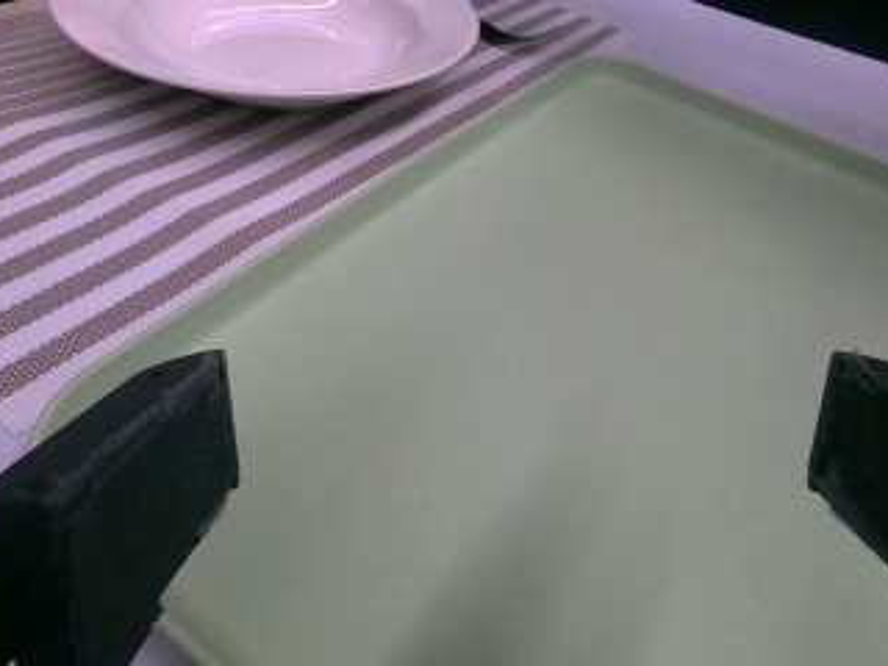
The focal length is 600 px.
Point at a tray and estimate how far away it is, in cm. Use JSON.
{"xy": [531, 345], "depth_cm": 22.1}
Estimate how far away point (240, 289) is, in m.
0.210
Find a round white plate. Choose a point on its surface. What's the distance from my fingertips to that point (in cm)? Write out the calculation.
Where the fingertips would meet: pixel (520, 373), depth: about 11.4 cm
Round white plate: pixel (259, 51), depth: about 33.3 cm
Ahead = object depth - fingertip depth = 33.3 - 11.4 = 21.9 cm
Right of the fingertips: about -12.6 cm
Down from the fingertips: about -16.4 cm
Total distance = sqrt(ahead^2 + right^2 + down^2) = sqrt(21.9^2 + (-12.6)^2 + (-16.4)^2) = 30.1 cm
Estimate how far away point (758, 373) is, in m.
0.227
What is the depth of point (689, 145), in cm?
33.7
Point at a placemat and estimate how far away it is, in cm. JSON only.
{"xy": [90, 187], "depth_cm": 24.8}
